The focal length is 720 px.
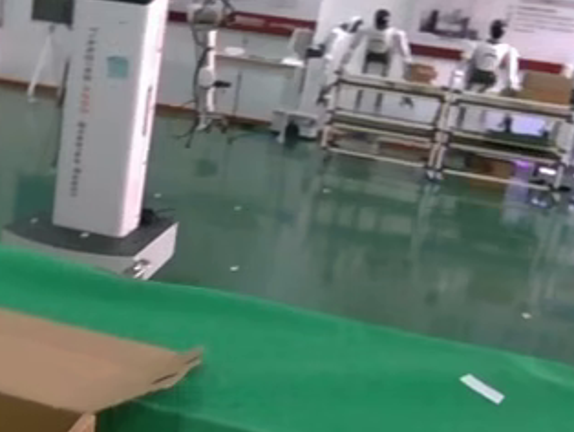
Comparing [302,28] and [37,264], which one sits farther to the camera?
[302,28]

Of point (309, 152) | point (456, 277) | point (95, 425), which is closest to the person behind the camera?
point (95, 425)

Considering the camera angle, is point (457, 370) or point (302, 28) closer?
point (457, 370)

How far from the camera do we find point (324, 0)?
21.245ft

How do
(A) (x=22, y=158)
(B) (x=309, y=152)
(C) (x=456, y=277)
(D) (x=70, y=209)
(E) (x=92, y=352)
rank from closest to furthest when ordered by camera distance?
(E) (x=92, y=352) < (D) (x=70, y=209) < (C) (x=456, y=277) < (A) (x=22, y=158) < (B) (x=309, y=152)

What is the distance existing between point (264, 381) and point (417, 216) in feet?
13.779

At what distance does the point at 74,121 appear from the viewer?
8.263 feet

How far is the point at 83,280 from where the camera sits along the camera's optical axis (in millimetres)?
784

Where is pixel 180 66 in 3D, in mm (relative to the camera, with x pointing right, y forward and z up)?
(-938, 6220, 1295)

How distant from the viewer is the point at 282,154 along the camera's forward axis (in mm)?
5966

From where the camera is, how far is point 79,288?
2.529 ft

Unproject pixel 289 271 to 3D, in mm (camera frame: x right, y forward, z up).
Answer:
(4, 3388, -262)

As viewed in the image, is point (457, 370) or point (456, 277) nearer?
point (457, 370)

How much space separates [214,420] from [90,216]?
221.8cm

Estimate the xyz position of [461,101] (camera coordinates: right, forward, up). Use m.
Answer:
(1.335, 5.904, 0.888)

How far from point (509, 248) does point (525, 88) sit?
6.786 ft

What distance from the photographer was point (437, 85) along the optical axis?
20.203 feet

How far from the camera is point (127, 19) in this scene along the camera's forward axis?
243.5 centimetres

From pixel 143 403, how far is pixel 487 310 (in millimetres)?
2973

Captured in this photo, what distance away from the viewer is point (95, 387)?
1.690 ft

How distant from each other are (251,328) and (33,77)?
6428 mm

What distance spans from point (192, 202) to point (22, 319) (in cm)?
358.2

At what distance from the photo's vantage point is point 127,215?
2.668 metres
